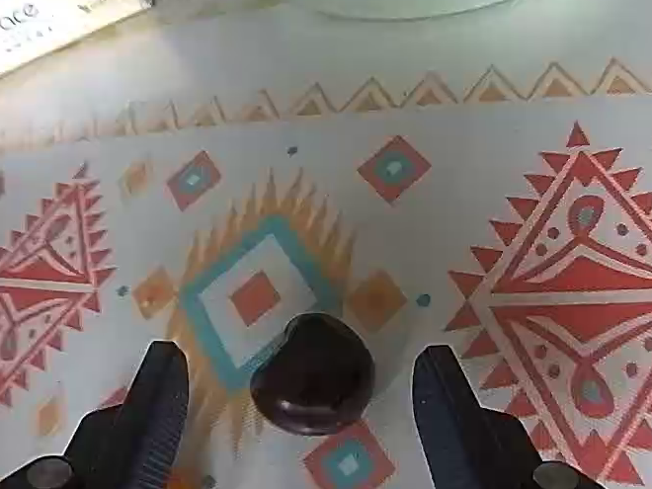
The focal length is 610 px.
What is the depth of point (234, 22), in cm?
26.4
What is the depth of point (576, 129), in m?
0.167
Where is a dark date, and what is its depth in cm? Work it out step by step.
Pixel: (314, 376)
Opposite edges: (282, 429), (352, 330)
Size in the image = √((352 − 282)² + (429 − 330)²) = 121 px
True size ≈ 2.8 cm
Depth = focal length × true size ÷ size in the image = 610 × 2.8 ÷ 121 = 14.1 cm
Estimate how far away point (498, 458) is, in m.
0.080
